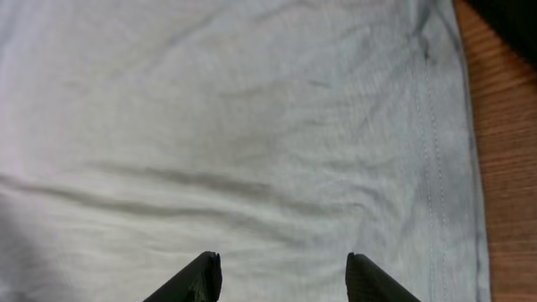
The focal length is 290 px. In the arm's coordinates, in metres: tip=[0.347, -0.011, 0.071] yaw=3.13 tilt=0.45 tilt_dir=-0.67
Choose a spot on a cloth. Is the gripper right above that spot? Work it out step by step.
Cloth: at (243, 129)
Spot straight below the gripper: (334, 199)
Gap right in the image ≈ -0.059 m
Gap up in the image ≈ 0.040 m
Image right, in the arm's axes = (cos(yaw), sin(yaw)) = (cos(3.13), sin(3.13)) = (-1.000, 0.012)
Image up, in the arm's axes = (-sin(yaw), cos(yaw)) = (-0.012, -1.000)
Move = gap right × image right + gap up × image up = -0.059 × (-1.000, 0.012) + 0.040 × (-0.012, -1.000) = (0.059, -0.041) m
Goal = tip + move = (0.347, -0.011) + (0.059, -0.041) = (0.406, -0.052) m
Length of the move = √(0.059² + (-0.041)²) = 0.072 m
Lined up (within 0.02 m)? 0.072 ≥ 0.02, so no
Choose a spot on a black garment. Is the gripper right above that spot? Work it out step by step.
Black garment: at (531, 22)
Spot straight below the gripper: (334, 199)
Gap right in the image ≈ 0.081 m
Gap up in the image ≈ 0.087 m
Image right, in the arm's axes = (cos(yaw), sin(yaw)) = (cos(3.13), sin(3.13)) = (-1.000, 0.012)
Image up, in the arm's axes = (-sin(yaw), cos(yaw)) = (-0.012, -1.000)
Move = gap right × image right + gap up × image up = 0.081 × (-1.000, 0.012) + 0.087 × (-0.012, -1.000) = (-0.082, -0.086) m
Goal = tip + move = (0.347, -0.011) + (-0.082, -0.086) = (0.265, -0.097) m
Length of the move = √((-0.082)² + (-0.086)²) = 0.119 m
Lined up (within 0.02 m)? 0.119 ≥ 0.02, so no
